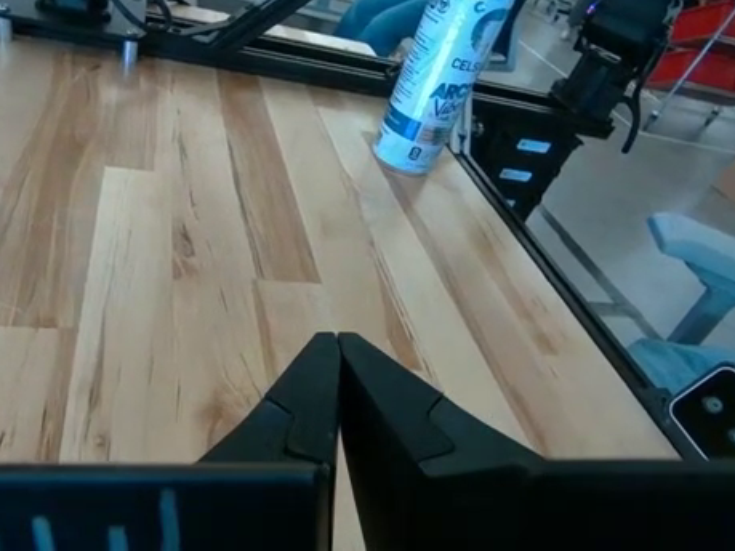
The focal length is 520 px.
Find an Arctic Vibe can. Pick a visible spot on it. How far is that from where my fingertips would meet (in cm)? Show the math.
Where the fingertips would meet: at (339, 358), depth ~ 11.0 cm
Arctic Vibe can: at (439, 68), depth ~ 39.3 cm
Ahead = object depth - fingertip depth = 39.3 - 11.0 = 28.3 cm
Right of the fingertips ~ 10.2 cm
Down from the fingertips ~ -17.1 cm
Total distance = sqrt(ahead**2 + right**2 + down**2) = sqrt(28.3**2 + 10.2**2 + (-17.1)**2) = 34.6 cm
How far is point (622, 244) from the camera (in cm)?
243.8
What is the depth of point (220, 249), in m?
0.32
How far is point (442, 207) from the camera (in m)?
0.42
